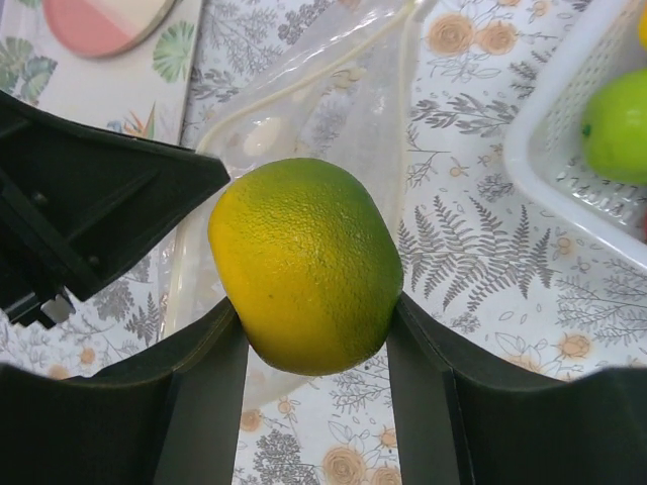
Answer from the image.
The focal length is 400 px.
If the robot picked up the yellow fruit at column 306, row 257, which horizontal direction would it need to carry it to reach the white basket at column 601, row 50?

right

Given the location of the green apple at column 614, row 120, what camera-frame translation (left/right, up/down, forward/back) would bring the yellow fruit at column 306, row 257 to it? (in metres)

right 0.19, up 0.08 and forward 0.15

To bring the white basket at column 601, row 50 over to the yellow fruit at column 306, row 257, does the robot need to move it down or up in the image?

down

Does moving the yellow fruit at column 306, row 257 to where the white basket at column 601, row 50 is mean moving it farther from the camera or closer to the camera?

farther

